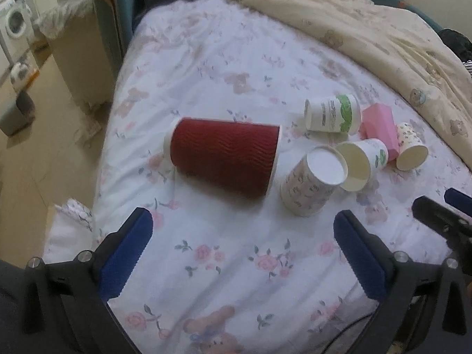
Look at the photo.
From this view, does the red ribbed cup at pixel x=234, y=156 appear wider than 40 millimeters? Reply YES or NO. YES
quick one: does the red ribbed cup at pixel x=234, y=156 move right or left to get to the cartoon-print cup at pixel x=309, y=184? right
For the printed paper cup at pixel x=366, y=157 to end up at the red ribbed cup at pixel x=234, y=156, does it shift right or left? left
